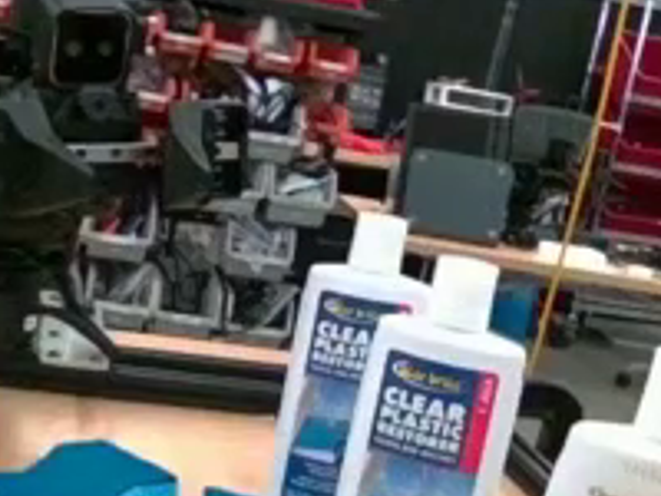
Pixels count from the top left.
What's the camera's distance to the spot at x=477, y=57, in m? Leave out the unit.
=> 5.27
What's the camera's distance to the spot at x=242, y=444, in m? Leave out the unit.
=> 0.71
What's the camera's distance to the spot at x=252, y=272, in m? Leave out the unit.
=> 2.44
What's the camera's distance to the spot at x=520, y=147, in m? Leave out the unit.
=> 2.82
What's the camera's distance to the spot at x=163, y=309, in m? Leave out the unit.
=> 2.46
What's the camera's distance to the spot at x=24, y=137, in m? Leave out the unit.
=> 0.55
